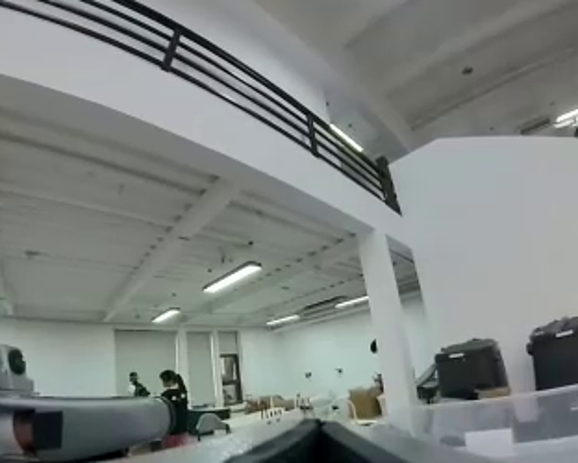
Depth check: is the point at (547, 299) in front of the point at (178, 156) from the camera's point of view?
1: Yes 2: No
2: No
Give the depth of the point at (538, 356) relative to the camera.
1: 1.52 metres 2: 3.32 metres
1: 1.52 metres
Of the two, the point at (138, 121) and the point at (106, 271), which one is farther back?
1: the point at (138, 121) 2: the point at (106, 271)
2: the point at (106, 271)
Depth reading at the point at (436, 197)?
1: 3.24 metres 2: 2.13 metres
1: 3.24 metres
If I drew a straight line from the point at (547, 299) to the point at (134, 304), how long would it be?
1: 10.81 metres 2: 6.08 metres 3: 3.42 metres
2: 6.08 metres
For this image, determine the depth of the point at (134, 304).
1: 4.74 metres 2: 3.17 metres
1: 4.74 metres
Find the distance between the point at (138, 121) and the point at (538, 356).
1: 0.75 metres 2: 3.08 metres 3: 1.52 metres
2: 3.08 metres
